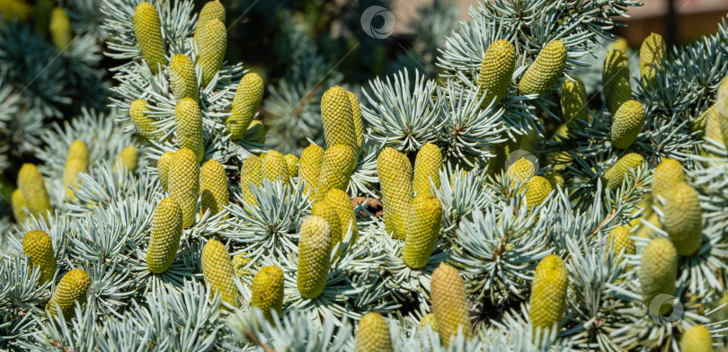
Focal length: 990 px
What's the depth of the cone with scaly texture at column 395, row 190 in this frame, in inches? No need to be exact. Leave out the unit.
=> 19
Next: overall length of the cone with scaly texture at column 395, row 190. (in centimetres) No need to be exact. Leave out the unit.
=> 4
